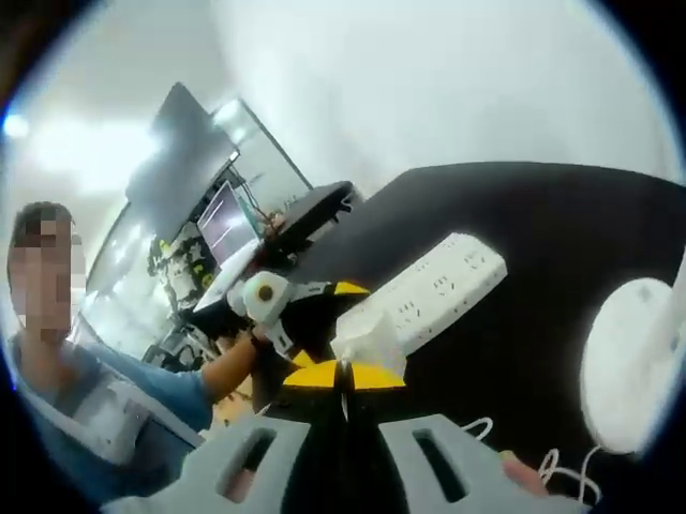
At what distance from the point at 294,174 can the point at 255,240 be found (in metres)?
1.980

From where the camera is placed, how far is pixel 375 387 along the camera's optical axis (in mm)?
81

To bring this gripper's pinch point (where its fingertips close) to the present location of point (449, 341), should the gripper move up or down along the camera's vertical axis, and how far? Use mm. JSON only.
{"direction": "down", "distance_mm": 25}

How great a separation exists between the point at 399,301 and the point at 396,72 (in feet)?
1.884

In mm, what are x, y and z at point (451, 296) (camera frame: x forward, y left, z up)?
(209, -108, -37)

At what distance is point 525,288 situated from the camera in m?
0.172

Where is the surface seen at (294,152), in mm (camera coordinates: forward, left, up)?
(2001, 486, 1037)

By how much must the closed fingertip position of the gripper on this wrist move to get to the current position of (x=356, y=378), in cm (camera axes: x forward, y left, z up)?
(-4.1, 0.6, 0.4)

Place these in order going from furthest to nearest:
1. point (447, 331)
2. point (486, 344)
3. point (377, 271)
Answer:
1. point (377, 271)
2. point (447, 331)
3. point (486, 344)

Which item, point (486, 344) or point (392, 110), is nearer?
point (486, 344)

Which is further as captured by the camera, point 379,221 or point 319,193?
point 319,193

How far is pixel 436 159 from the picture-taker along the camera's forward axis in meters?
0.598

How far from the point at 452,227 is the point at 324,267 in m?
0.299

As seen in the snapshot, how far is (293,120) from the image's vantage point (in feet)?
4.343

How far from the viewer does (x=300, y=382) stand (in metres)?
0.085

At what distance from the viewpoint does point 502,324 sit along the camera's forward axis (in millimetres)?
166

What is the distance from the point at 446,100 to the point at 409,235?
35.0 centimetres

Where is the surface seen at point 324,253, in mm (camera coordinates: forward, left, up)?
(593, 52, 15)

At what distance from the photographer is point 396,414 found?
62 millimetres

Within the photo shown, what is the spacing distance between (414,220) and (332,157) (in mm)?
1055

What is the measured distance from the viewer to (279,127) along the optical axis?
67.76 inches

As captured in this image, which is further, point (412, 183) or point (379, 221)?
point (412, 183)

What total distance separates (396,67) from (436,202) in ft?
1.256

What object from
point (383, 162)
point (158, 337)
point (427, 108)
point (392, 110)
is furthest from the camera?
point (158, 337)

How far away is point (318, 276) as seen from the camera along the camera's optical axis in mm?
500

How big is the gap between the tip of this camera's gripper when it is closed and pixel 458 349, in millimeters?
112

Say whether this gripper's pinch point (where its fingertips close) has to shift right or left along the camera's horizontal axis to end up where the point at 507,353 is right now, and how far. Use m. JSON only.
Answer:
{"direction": "right", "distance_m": 0.126}
